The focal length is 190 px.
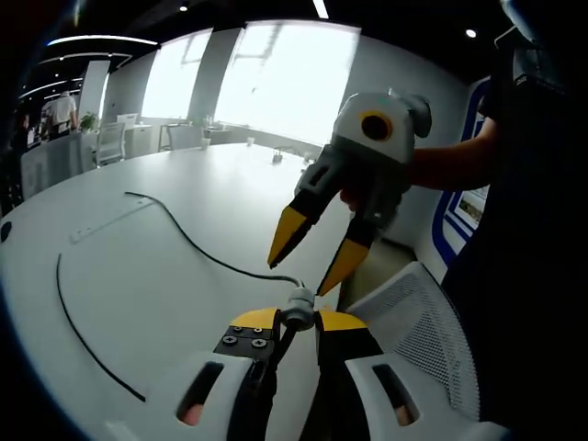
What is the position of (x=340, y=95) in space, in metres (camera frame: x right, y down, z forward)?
(0.563, -1.670, 2.101)

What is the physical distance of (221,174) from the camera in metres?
0.845

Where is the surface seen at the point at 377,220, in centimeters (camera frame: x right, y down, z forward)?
(6.6, -0.2, 15.1)

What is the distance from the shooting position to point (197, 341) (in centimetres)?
21.1

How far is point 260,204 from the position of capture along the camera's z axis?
2.153ft

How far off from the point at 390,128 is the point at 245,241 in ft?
1.312

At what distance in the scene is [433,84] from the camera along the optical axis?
58.74 inches

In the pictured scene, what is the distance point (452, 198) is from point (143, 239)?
7.502ft

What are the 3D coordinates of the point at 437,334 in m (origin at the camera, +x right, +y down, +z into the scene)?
(0.177, 0.141, 0.167)

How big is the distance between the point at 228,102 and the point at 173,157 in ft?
7.575

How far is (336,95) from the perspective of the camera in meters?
2.112

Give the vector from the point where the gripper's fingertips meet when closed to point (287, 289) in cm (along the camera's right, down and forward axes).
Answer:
(-2.3, 6.9, 23.9)

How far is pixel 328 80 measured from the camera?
205.3cm

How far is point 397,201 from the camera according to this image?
6.25 inches

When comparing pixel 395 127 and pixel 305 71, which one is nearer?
pixel 395 127

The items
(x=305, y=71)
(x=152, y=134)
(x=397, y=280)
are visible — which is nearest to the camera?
(x=397, y=280)

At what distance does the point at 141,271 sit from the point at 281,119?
2.703 metres

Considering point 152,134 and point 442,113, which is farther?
point 152,134

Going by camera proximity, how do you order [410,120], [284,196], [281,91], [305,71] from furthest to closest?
[281,91] > [305,71] > [284,196] > [410,120]

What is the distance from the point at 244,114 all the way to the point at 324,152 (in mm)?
3018

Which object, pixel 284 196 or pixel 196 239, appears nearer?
pixel 196 239

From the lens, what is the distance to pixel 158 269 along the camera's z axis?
0.292 meters

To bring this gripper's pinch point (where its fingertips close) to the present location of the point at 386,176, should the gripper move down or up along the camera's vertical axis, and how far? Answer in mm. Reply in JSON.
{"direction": "up", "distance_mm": 102}

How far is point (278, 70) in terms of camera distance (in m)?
2.168

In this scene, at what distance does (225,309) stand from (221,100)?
3367 mm

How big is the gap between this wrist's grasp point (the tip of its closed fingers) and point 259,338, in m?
0.044

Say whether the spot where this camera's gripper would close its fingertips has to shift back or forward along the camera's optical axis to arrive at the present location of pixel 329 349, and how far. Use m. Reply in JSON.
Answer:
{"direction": "back", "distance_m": 0.047}
